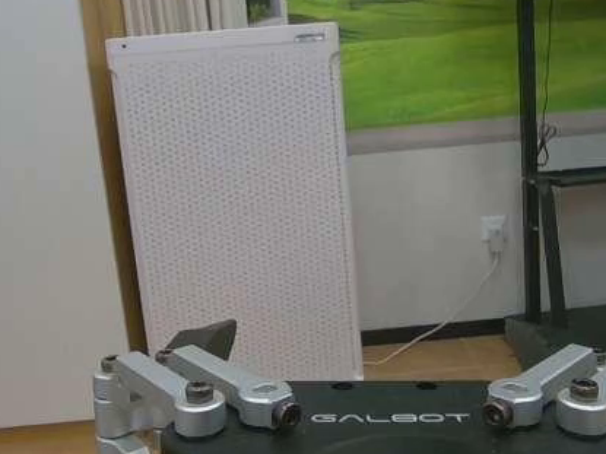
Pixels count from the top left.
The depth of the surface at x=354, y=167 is 6.4 feet.
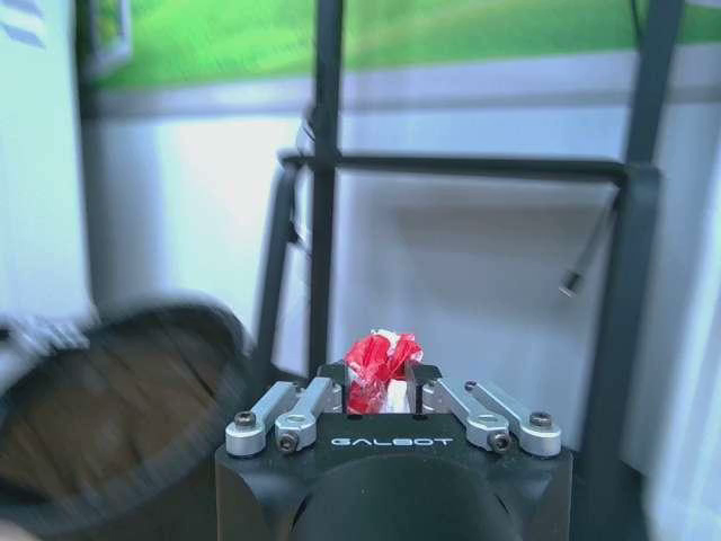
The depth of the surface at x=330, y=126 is 2.7 feet.
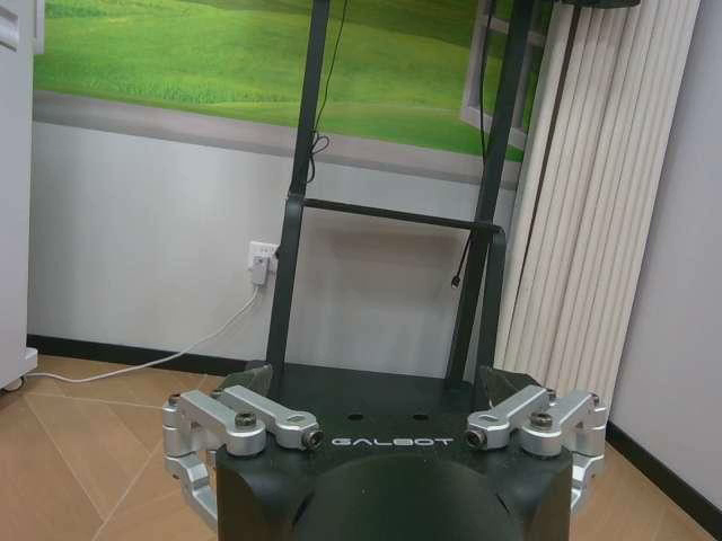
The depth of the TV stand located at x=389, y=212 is 3.3 feet.
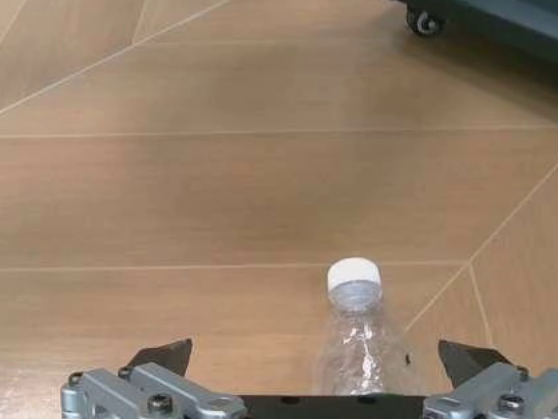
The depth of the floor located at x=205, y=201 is 1.3 feet.
